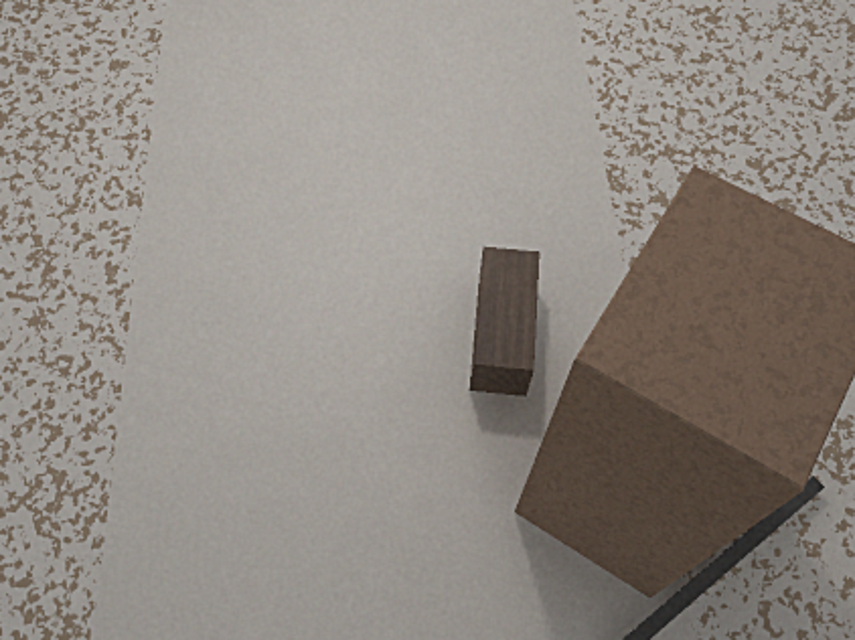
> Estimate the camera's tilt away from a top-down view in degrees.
about 26 deg
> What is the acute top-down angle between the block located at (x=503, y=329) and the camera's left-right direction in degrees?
about 84 deg
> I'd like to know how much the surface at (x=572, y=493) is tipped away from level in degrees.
about 90 deg
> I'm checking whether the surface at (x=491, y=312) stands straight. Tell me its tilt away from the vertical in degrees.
about 90 deg
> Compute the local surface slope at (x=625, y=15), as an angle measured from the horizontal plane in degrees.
about 0 deg
